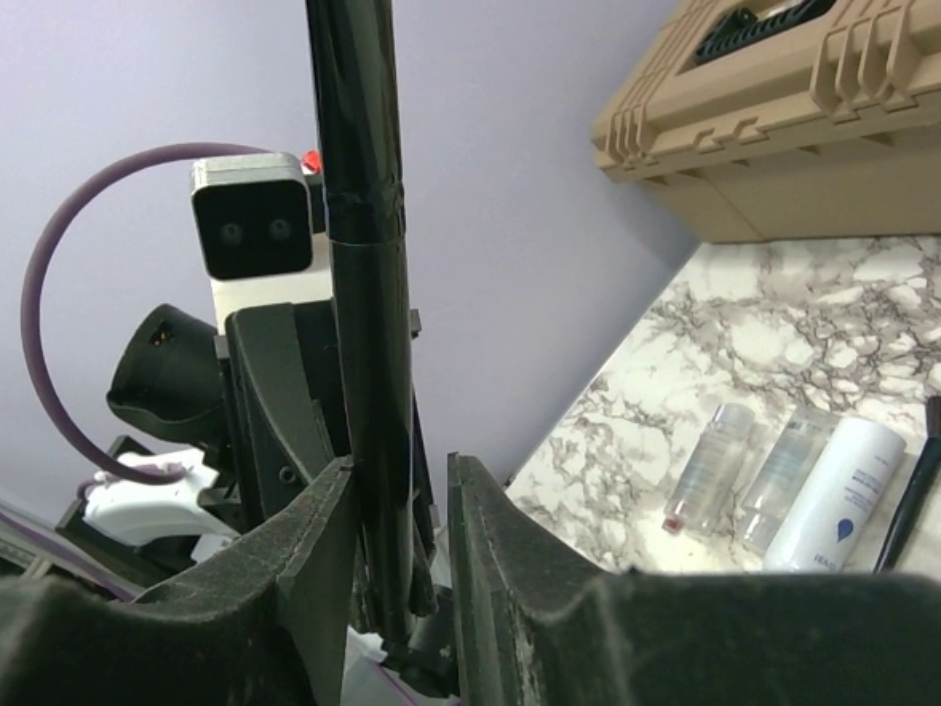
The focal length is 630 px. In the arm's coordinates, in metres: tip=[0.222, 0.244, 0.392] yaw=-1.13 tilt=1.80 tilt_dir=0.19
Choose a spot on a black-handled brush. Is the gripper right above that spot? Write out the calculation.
Black-handled brush: at (917, 487)
Spot straight below the gripper: below the picture
Gap right in the picture: about 0.086 m
Gap up in the picture: about 0.207 m
Picture right, in the arm's axes = (cos(yaw), sin(yaw)) = (cos(-1.13), sin(-1.13)) = (0.427, -0.904)
Picture up, in the arm's axes = (-sin(yaw), cos(yaw)) = (0.904, 0.427)
Move = gap right * picture right + gap up * picture up = 0.086 * (0.427, -0.904) + 0.207 * (0.904, 0.427) = (0.224, 0.011) m
Target = tip + move = (0.222, 0.244) + (0.224, 0.011) = (0.446, 0.255) m
Length of the move = sqrt(0.224^2 + 0.011^2) = 0.224 m
Lined up (within 0.02 m)? 0.224 >= 0.02, so no
